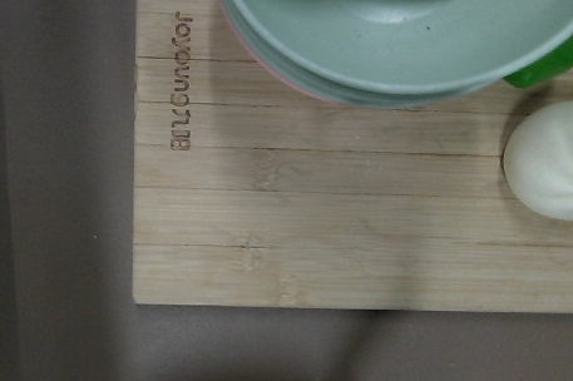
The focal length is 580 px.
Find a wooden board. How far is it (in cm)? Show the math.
Position in the image: (289, 198)
Edge pixels: (136, 110), (521, 118)
Apparent size = √((521 - 136)² + (118 - 110)²) = 385 px
Actual size ≈ 20.3 cm
Depth = focal length × actual size / apparent size = 580 × 20.3 / 385 = 30.6 cm
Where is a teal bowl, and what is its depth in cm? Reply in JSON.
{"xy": [364, 28], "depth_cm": 23.6}
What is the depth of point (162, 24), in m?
0.296
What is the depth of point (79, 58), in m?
0.314
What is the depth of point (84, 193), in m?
0.322
